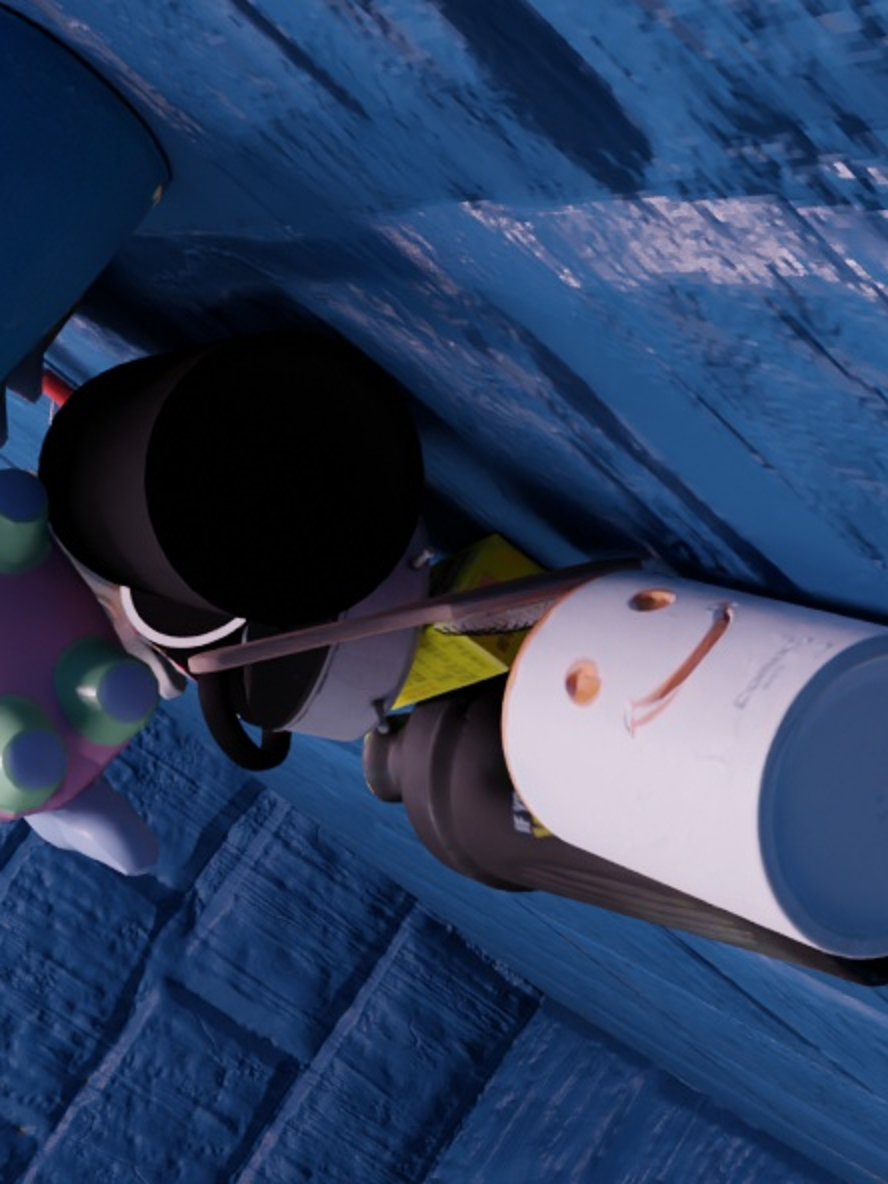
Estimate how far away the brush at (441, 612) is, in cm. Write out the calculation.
Edge pixels: (184, 664), (641, 566)
Real span parallel to the image plane: about 13.9 cm
Span in the image = sqrt((641 - 184)^2 + (664 - 566)^2) = 467 px
Focal length: about 1840 px
Depth = focal length * real span / span in the image = 1840 * 13.9 / 467 = 54.8 cm
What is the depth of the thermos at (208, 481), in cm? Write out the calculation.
Edge pixels: (40, 476), (426, 476)
Real span parallel to the image plane: about 13.2 cm
Span in the image = 426 - 40 = 386 px
Depth = focal length * real span / span in the image = 1840 * 13.2 / 386 = 62.9 cm
